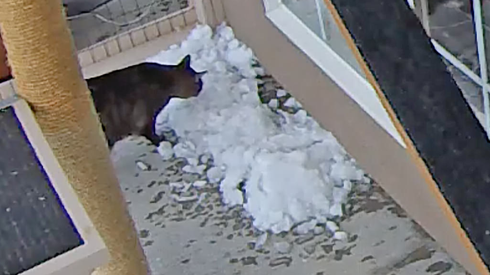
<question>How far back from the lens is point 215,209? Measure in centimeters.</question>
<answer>463.6 centimeters</answer>
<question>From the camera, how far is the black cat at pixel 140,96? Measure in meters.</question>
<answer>4.878 meters</answer>
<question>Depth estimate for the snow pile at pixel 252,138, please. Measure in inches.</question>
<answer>188.6 inches</answer>
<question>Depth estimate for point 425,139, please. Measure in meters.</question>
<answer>2.930 meters</answer>
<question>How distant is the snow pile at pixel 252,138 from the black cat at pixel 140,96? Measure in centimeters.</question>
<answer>40.8 centimeters</answer>
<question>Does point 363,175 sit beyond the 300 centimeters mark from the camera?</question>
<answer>yes</answer>
